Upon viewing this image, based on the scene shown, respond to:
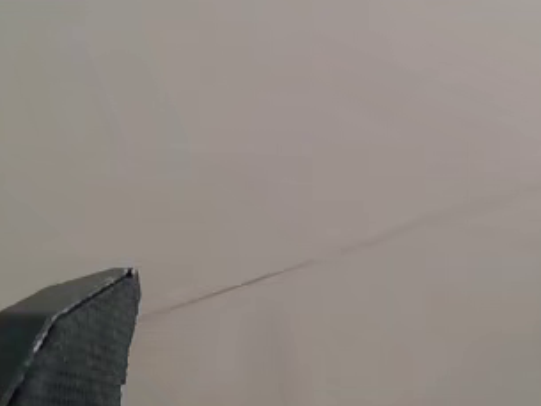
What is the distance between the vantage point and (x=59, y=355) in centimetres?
7.6

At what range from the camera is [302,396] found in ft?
0.76

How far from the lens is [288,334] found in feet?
0.85

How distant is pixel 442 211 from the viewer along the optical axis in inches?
13.22
